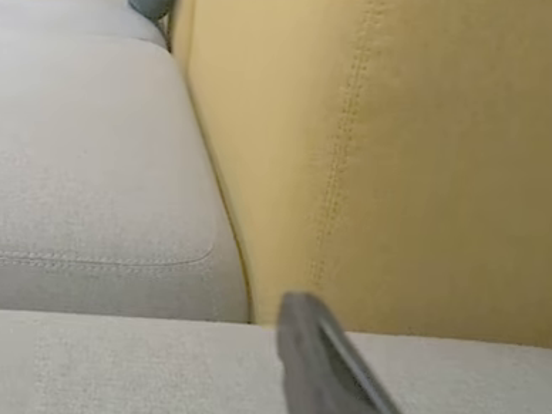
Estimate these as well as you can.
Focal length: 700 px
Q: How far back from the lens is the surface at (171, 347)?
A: 0.386 meters
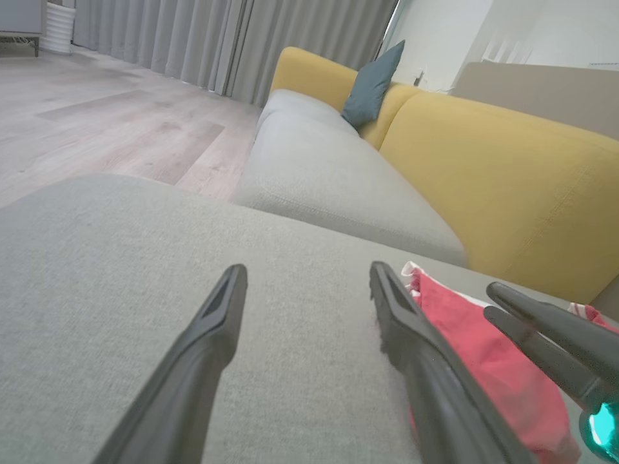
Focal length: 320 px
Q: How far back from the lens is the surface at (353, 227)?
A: 0.674 meters
